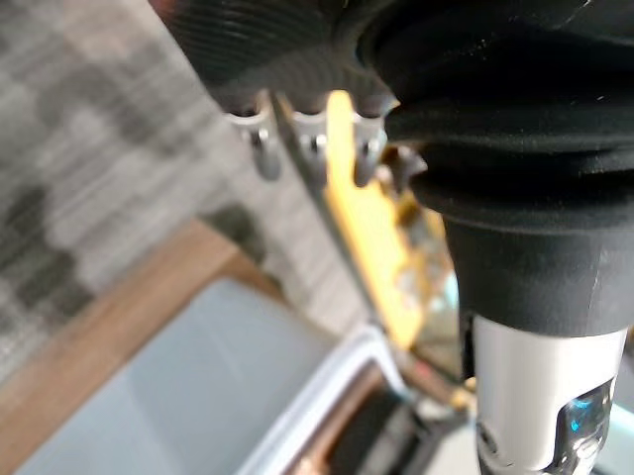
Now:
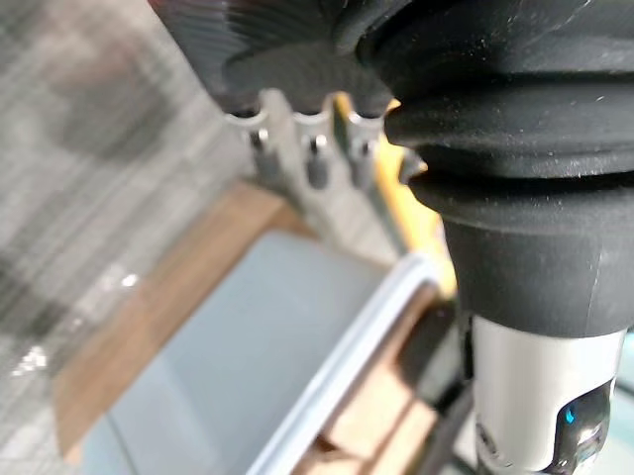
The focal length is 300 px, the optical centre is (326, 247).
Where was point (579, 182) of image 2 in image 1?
on the gripper
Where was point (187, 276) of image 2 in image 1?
[120, 322]
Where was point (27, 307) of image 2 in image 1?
out of view
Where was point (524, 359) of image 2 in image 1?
on the gripper
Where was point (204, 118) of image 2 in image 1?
[165, 155]
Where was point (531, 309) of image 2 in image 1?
on the gripper
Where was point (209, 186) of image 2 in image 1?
[162, 223]
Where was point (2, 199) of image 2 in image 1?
out of view
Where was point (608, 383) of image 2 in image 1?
on the gripper
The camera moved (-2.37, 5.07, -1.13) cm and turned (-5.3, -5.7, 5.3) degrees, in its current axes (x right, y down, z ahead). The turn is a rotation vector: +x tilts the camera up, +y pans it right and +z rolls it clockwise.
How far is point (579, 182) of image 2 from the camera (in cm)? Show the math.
In image 1: it moves with the camera, so can't triangulate
Estimated depth ≈ 5.5 cm
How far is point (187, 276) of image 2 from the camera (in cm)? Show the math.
In image 1: (120, 322)
Lens distortion: small
Corrected for the turn = (120, 322) rotated by (5.3, 5.7, -5.3) degrees = (171, 305)
Parallax in y = 305 - 276 = 29 px
Pixels from centre = 305 - 247 = 58 px
Depth = (focal length × move down - pixels from centre × move ahead) / parallax = (300 × 5.07 - 58 × (-1.13)) / 29 = (1521 - (-65.54)) / 29 = 1586.54 / 29 = 54.7 cm
